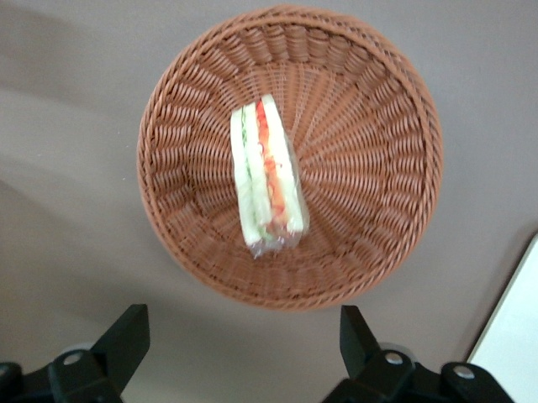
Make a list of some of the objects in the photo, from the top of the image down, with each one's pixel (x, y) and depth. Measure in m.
1. brown wicker basket: [362, 125], 0.335 m
2. wrapped sandwich: [274, 215], 0.254 m
3. white board: [507, 348], 0.398 m

